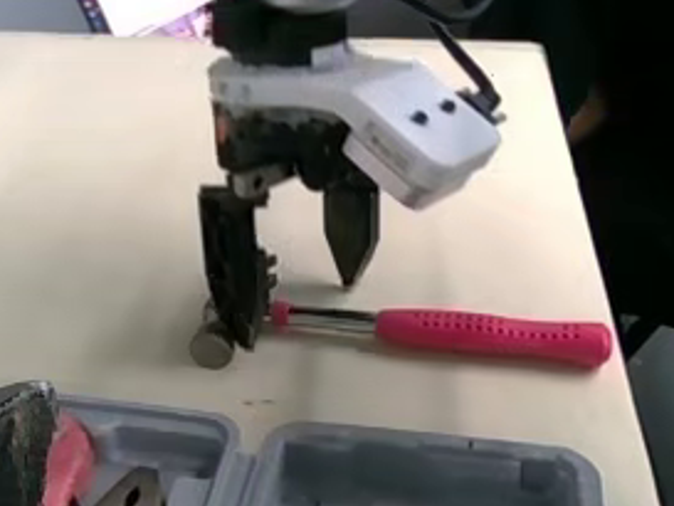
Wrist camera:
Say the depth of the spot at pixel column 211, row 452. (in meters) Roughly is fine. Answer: ~0.34 m
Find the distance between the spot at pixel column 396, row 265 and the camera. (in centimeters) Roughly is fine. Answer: ~47 cm
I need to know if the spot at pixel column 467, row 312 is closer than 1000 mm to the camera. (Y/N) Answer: Y
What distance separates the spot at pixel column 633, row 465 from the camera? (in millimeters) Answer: ~358 mm
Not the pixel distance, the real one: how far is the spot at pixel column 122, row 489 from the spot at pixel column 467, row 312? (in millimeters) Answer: ~185 mm
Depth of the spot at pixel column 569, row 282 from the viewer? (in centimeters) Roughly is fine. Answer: ~46 cm
